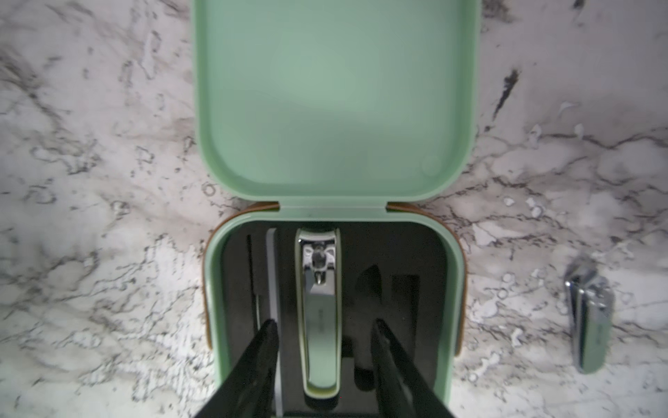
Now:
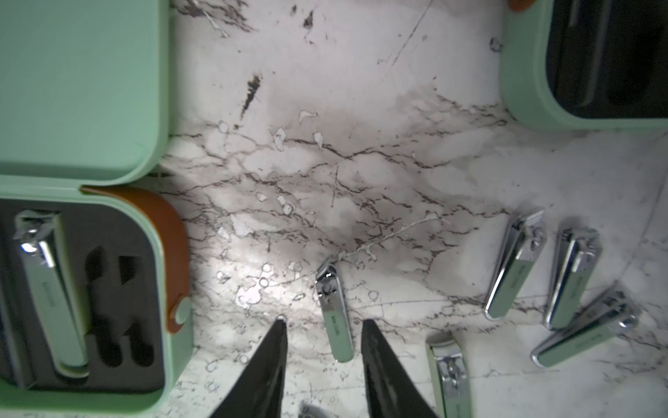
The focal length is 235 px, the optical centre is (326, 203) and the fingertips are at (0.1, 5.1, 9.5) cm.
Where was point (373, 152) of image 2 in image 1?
[641, 138]
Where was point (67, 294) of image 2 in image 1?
[335, 317]
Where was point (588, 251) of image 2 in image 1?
out of view
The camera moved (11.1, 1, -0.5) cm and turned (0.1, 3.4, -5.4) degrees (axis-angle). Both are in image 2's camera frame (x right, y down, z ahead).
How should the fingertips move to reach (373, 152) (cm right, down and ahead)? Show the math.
In image 1: (641, 138)
Lens distortion: small
With the camera's turn undone = (641, 138) rotated by (-0.1, -3.4, 5.4) degrees = (609, 170)
Disparity in x = 609 - 373 = 236 px
Pixels from centre = 609 - 326 = 283 px
Depth = (focal length * move right - pixels from centre * move ahead) / disparity = (235 * 11.1 - 283 * (-0.5)) / 236 = (2608.5 - (-141.5)) / 236 = 2750 / 236 = 11.7 cm
Right of the camera = (x - centre x) * depth / focal length = (373 - 326) * 11.7 / 235 = 2.3 cm
Down from the camera = (y - centre y) * depth / focal length = (152 - 203) * 11.7 / 235 = -2.5 cm
Offset = (right, down, depth) - fingertips = (2.3, -2.5, 11.7) - (0.1, 5.1, 9.5) = (2.2, -7.6, 2.2) cm
Between the fingers? no
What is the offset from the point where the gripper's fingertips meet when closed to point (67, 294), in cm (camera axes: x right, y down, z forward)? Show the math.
In image 1: (335, 317)
Lens distortion: small
With the camera's turn undone = (335, 317) rotated by (-0.1, -3.4, 5.4) degrees = (310, 317)
Disparity in x = 310 - 67 = 243 px
Pixels from centre = 310 - 326 = -16 px
Depth = (focal length * move right - pixels from centre * move ahead) / disparity = (235 * 11.1 - (-16) * (-0.5)) / 243 = (2608.5 - 8) / 243 = 2600.5 / 243 = 10.7 cm
Right of the camera: about -11.8 cm
Down from the camera: about 3.9 cm
Offset = (right, down, depth) - fingertips = (-11.8, 3.9, 10.7) - (0.1, 5.1, 9.5) = (-11.9, -1.2, 1.2) cm
Between the fingers? no
